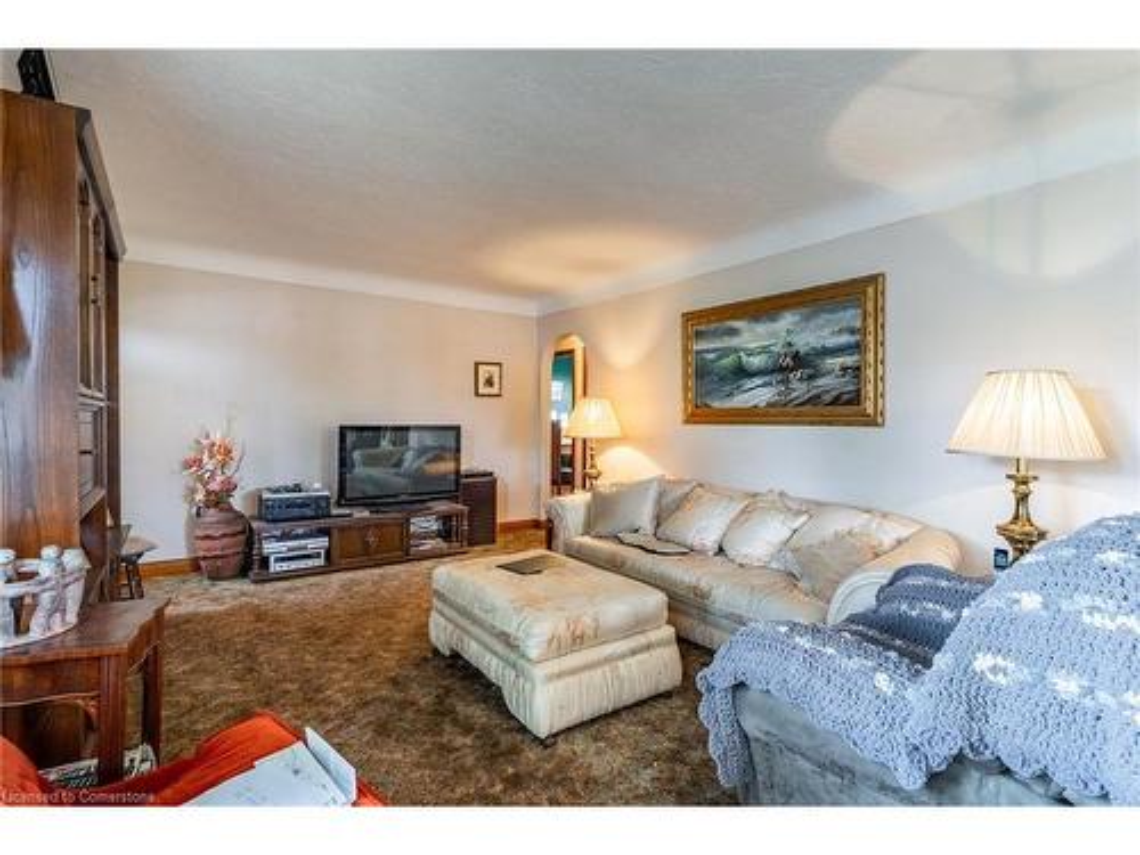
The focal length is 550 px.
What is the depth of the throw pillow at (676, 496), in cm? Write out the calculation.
Endpoints: (694, 480), (658, 520)
Physical size ≈ 36.1 cm
Apparent size = sqrt((694 - 658)^2 + (520 - 480)^2) = 54 px
Distance = focal length * physical size / apparent size = 550 * 36.1 / 54 = 367.7 cm
